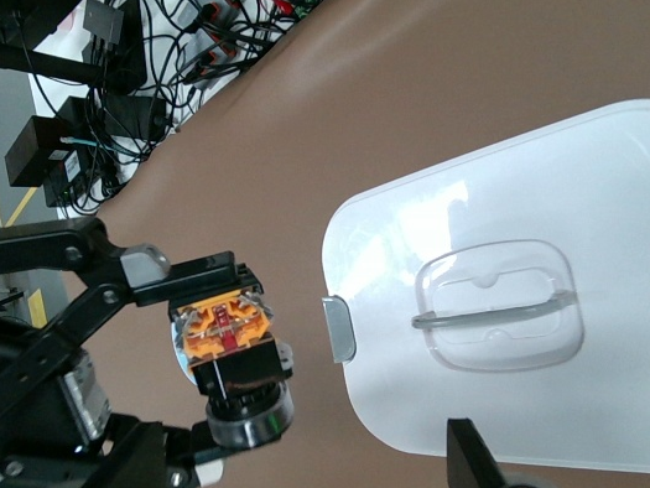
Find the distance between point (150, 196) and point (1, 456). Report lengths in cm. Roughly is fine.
Roughly 83 centimetres

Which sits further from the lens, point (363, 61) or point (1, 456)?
Point (363, 61)

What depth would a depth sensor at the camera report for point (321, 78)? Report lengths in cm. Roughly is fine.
Roughly 66 centimetres

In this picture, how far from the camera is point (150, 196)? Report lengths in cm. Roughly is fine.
Roughly 98 centimetres

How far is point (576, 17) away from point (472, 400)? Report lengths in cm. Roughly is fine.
Roughly 37 centimetres

